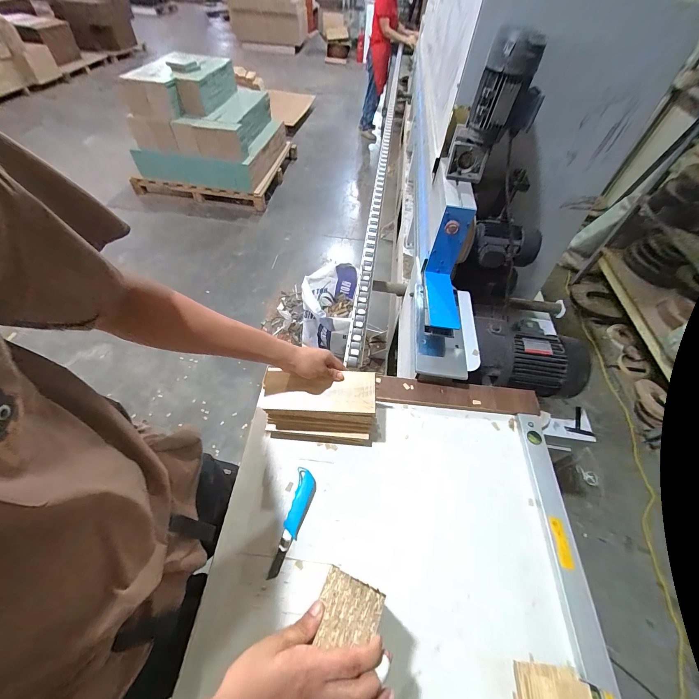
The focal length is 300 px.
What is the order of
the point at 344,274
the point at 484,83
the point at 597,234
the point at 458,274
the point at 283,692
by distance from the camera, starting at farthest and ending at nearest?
1. the point at 597,234
2. the point at 344,274
3. the point at 458,274
4. the point at 484,83
5. the point at 283,692

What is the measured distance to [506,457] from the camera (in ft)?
2.390

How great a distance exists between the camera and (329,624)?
0.343 m

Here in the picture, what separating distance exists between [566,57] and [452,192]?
0.352 meters

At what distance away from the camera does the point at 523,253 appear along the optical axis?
36.32 inches

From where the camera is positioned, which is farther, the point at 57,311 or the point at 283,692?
the point at 57,311

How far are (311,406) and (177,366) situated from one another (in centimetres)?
141.0

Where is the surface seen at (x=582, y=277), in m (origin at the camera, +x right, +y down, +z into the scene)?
(1.776, -0.549, 2.307)

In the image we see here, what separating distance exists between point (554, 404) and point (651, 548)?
2.820ft

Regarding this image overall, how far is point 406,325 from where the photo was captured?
158.2cm

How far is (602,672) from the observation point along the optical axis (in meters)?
0.482

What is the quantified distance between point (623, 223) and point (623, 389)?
112.9cm

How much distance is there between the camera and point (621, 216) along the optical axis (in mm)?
2059

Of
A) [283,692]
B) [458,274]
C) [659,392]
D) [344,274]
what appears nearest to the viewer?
[283,692]

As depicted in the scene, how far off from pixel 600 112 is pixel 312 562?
1.356 metres

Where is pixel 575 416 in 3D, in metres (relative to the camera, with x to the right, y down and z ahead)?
(0.795, 0.235, 1.064)

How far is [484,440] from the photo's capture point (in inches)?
29.67

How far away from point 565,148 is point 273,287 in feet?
5.767

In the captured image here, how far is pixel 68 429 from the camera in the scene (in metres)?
0.327

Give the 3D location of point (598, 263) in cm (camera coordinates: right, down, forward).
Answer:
(176.7, -61.1, 215.1)

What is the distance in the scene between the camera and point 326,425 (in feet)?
2.254

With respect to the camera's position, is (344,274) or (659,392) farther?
(659,392)

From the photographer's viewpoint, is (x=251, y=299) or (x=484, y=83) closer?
(x=484, y=83)
